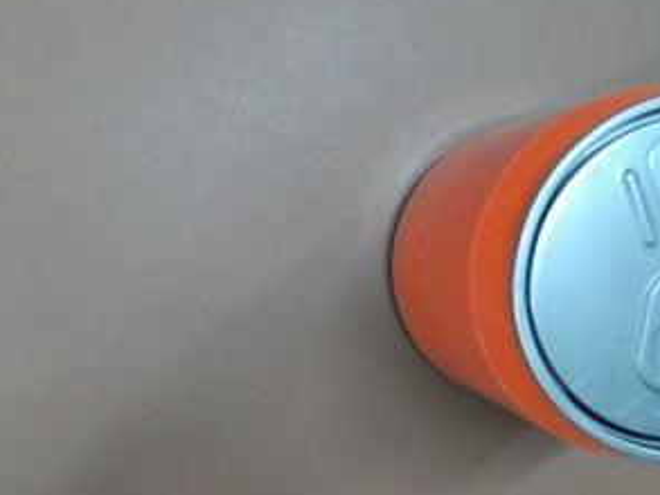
[request] Which of these two is further from the camera: point (x=61, y=3), point (x=480, y=230)?
[reply] point (x=61, y=3)
[request] What is the distance between point (x=302, y=230) and point (x=480, y=230), measured point to point? [mm]
[reply] approx. 173 millimetres
[request] dist point (x=61, y=3) to point (x=402, y=309)? [mm]
[reply] approx. 294 millimetres
[request] Give me the direct distance from point (x=302, y=7) to point (x=255, y=343). [mm]
[reply] approx. 219 millimetres
[request] What's the depth to point (x=302, y=7)? [mm]
[reply] approx. 580 millimetres
[request] How far away does point (x=134, y=412) sit from the point where this was shot? [mm]
[reply] approx. 570 millimetres
[request] What is the distance between the camera and point (x=402, y=309)? [mm]
[reply] approx. 575 millimetres
